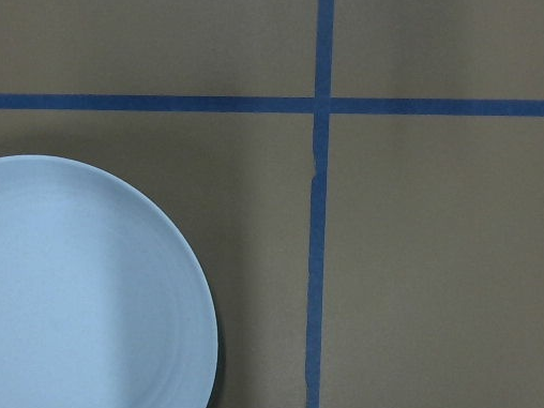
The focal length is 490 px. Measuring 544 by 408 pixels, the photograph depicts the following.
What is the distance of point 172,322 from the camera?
1.062 feet

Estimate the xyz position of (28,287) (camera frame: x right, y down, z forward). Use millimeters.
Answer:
(-163, 56, 331)

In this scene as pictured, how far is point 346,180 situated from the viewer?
0.316 metres

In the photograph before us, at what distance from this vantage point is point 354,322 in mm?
324

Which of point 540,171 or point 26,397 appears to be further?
point 26,397

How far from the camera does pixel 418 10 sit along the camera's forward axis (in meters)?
0.303

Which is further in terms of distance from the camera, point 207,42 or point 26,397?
point 26,397

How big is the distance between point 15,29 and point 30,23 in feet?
0.036

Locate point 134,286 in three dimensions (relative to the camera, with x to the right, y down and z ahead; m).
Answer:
(-0.091, 0.054, 0.327)

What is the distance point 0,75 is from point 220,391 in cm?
25.6

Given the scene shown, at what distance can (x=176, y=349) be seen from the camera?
324 millimetres

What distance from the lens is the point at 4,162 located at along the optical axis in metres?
0.300

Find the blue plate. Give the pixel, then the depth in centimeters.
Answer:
(60, 310), 33.2 centimeters

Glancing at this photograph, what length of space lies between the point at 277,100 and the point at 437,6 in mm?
112

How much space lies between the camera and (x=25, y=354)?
335 millimetres

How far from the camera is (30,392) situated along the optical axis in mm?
336

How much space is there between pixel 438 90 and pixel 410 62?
2.4cm
